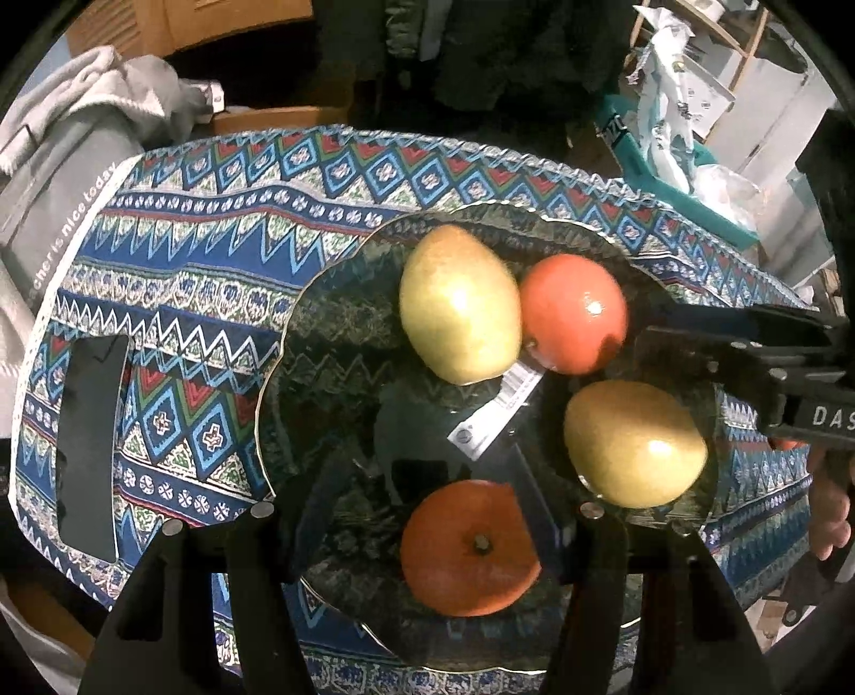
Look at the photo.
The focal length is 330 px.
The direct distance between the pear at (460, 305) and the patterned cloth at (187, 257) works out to 194 mm.
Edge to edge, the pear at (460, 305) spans 59 mm.
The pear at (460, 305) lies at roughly 139 mm from the camera.
